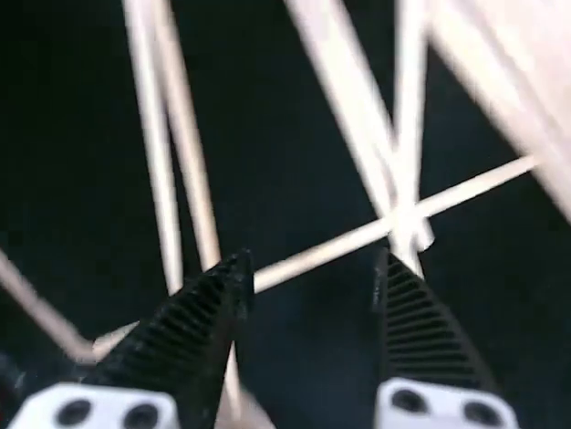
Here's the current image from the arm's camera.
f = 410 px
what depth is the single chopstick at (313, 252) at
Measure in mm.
162 mm
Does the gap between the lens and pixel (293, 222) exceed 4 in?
yes
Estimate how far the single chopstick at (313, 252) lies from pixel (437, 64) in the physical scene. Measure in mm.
79 mm
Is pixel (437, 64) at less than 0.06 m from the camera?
no
